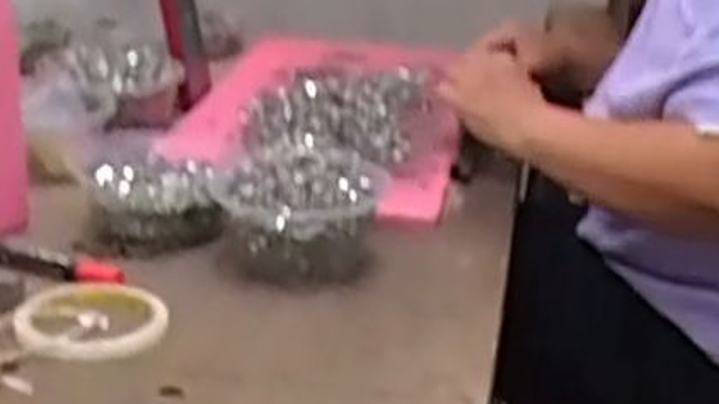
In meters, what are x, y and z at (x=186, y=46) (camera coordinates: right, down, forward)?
(-0.171, -0.153, 1.265)

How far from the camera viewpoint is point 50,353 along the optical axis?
800mm

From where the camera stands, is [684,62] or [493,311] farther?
[684,62]

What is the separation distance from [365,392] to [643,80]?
48.4 cm

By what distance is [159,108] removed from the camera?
1.228 metres

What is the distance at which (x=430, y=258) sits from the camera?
0.998 meters

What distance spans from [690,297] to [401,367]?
455 millimetres

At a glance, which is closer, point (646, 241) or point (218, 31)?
point (646, 241)

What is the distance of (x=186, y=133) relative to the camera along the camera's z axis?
120.6 centimetres

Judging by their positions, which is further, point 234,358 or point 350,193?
point 350,193

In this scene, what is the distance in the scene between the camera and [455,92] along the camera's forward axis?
1174 millimetres

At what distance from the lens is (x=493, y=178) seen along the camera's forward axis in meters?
1.191

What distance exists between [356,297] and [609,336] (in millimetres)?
405

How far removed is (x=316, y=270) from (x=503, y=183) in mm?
329

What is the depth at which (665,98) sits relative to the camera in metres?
1.080

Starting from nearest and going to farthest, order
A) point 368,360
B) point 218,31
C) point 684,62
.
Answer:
point 368,360
point 684,62
point 218,31

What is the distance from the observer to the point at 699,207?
3.516 ft

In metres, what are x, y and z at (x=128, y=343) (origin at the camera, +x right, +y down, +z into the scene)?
(-0.147, 0.090, 0.810)

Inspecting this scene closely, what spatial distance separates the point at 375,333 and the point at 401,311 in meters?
0.046

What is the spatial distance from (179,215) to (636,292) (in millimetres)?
488

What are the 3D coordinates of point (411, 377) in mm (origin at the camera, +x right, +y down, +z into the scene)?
(33, 112, 801)

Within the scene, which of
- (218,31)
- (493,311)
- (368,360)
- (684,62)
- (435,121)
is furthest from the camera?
(218,31)

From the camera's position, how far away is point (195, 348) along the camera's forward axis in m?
0.816
